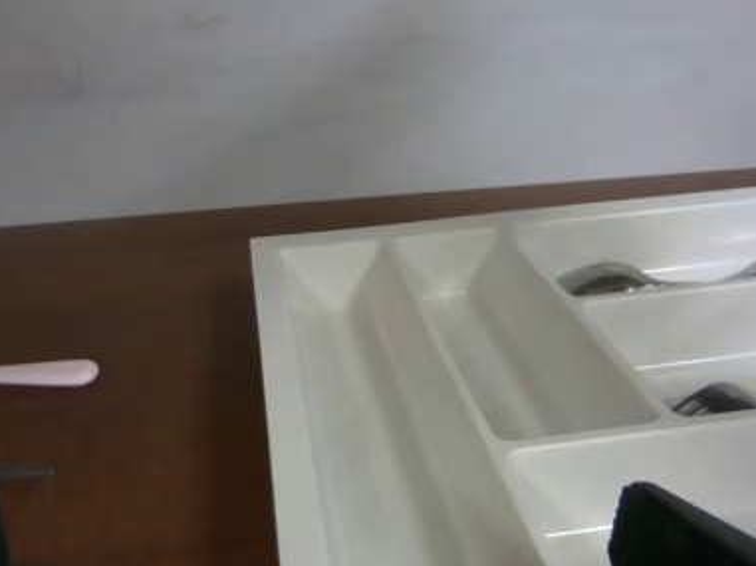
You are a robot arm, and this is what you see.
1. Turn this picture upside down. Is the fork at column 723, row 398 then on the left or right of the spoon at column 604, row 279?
left
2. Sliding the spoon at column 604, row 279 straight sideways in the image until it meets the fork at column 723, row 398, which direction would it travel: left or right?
right
